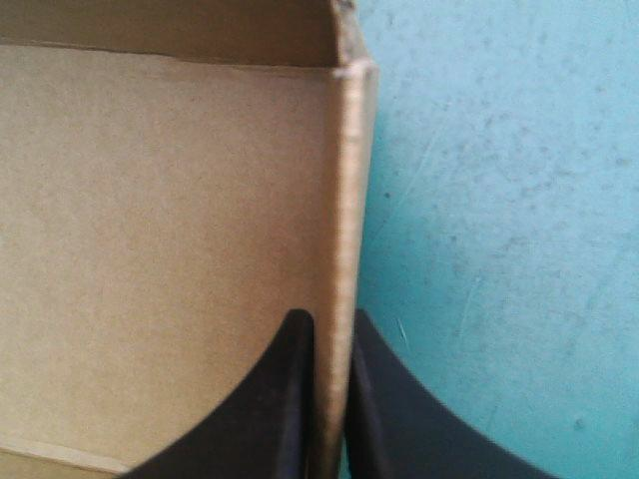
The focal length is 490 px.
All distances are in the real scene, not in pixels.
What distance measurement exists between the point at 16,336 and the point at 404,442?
0.198 meters

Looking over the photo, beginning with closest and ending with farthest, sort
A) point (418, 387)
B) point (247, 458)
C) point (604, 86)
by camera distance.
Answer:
point (247, 458) < point (418, 387) < point (604, 86)

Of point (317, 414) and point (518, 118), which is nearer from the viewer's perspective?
point (317, 414)

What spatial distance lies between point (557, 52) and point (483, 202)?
0.061 meters

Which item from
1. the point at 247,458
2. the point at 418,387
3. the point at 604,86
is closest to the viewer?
the point at 247,458

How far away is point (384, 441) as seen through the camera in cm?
6.8

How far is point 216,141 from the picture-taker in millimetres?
184

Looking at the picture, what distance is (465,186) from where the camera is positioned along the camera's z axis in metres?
0.192

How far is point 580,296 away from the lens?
7.41 inches

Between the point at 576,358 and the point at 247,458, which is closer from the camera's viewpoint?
the point at 247,458

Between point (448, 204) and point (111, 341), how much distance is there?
14.7 cm

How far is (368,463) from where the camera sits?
6.8 centimetres

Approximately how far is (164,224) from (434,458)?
0.151 meters

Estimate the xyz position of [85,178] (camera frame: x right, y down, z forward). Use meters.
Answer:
(-0.090, -0.015, 0.193)

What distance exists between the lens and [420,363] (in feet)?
0.651

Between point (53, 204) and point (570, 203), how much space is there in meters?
0.200

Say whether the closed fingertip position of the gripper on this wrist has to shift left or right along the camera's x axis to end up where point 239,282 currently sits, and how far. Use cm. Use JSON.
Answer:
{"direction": "left", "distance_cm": 3.2}

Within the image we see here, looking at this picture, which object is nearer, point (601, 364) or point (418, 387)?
point (418, 387)

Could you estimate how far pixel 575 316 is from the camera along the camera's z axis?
18.9cm

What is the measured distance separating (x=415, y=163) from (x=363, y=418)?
13.3cm

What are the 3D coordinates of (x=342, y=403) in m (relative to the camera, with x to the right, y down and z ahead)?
(0.005, 0.036, 0.096)

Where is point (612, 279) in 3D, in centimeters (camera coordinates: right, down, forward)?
(11.0, 2.4, 18.6)

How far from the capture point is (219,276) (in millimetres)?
191

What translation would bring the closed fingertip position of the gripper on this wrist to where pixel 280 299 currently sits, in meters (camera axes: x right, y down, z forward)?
(-0.016, 0.000, 0.067)

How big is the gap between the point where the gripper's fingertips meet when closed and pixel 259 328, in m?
0.075

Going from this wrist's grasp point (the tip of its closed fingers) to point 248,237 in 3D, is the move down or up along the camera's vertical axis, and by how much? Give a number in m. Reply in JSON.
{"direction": "up", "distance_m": 0.024}

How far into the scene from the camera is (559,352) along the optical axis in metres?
0.191
